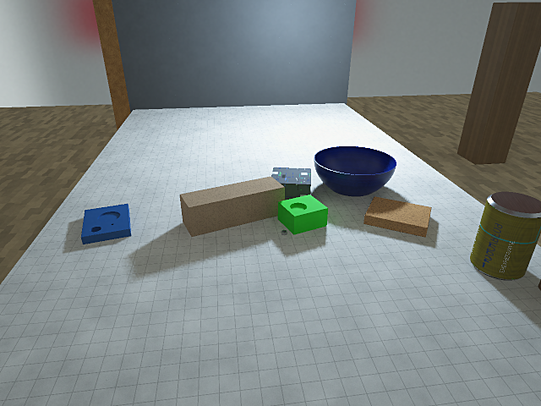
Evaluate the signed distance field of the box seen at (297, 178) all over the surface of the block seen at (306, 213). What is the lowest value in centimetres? 3.8 centimeters
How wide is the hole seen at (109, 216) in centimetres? 3.8 centimeters
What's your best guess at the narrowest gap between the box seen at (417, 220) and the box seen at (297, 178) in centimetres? 11.7 centimeters
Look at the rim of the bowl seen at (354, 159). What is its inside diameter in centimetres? 16.7 centimeters
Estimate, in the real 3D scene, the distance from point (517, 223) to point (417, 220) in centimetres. 17.5 centimeters
